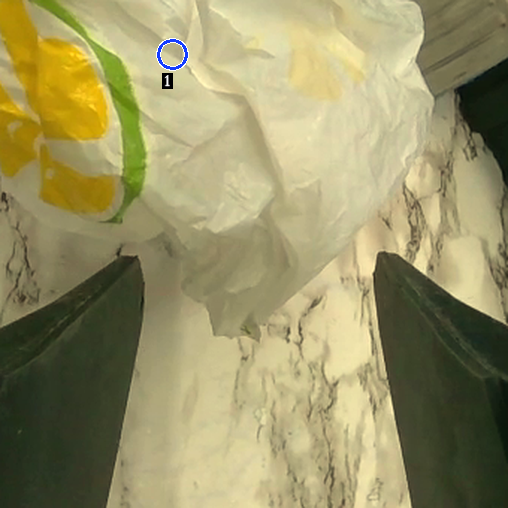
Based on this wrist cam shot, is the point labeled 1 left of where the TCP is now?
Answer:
yes
